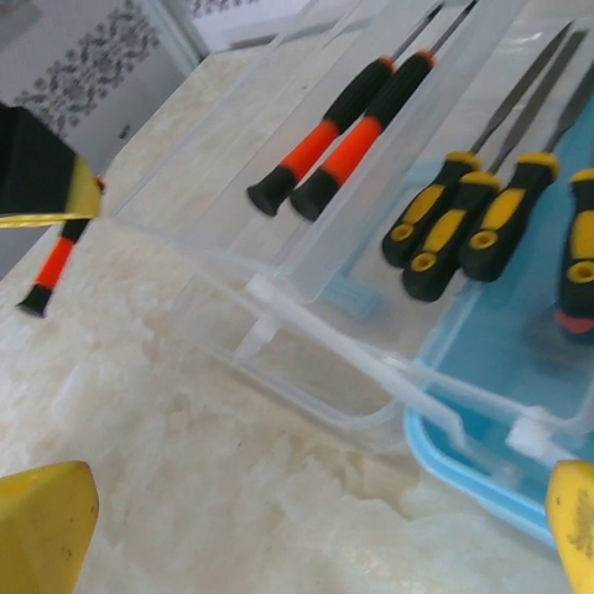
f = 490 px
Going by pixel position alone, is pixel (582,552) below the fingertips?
Yes.

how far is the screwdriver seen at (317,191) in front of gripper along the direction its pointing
Approx. 0.109 m.

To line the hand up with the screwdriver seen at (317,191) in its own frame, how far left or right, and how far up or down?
Left by 0.001 m and up by 0.031 m.

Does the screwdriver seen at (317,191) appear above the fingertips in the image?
Yes.

